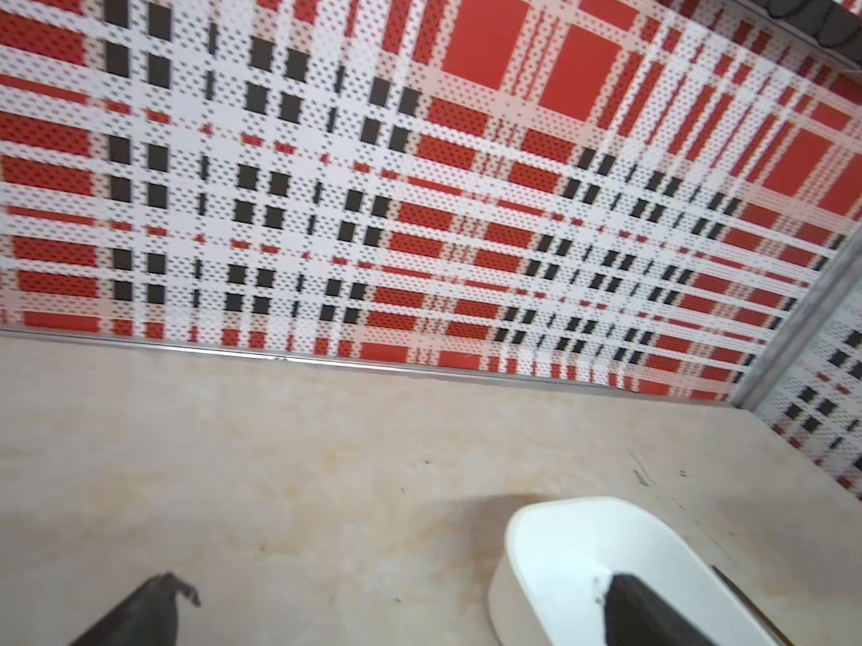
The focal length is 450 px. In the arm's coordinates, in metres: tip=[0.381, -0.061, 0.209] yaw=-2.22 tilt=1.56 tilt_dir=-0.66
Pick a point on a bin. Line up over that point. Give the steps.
Bin: pixel (558, 559)
Spot straight below the gripper: below the image
Gap right in the image ≈ 0.188 m
Gap up in the image ≈ 0.181 m
Image right, in the arm's axes = (cos(yaw), sin(yaw)) = (cos(-2.22), sin(-2.22)) = (-0.605, -0.797)
Image up, in the arm's axes = (-sin(yaw), cos(yaw)) = (0.797, -0.605)
Move = gap right * image right + gap up * image up = 0.188 * (-0.605, -0.797) + 0.181 * (0.797, -0.605) = (0.031, -0.259) m
Goal = tip + move = (0.381, -0.061) + (0.031, -0.259) = (0.412, -0.320) m
Length of the move = sqrt(0.031^2 + (-0.259)^2) = 0.261 m
Lined up to begin with (within 0.02 m)? 0.261 >= 0.02, so no
